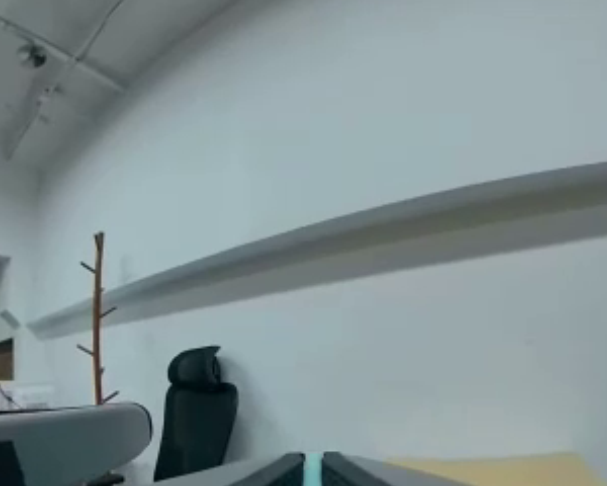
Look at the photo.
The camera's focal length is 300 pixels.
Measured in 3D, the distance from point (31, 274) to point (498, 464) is 354 cm.
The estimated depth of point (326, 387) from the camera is 94 cm.
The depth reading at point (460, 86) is 87 cm.
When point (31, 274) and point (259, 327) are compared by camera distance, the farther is point (31, 274).
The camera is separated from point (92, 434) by 8 cm.
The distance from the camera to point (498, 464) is 59 cm.
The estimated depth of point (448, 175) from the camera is 80 cm.
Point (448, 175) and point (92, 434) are 90 cm apart.
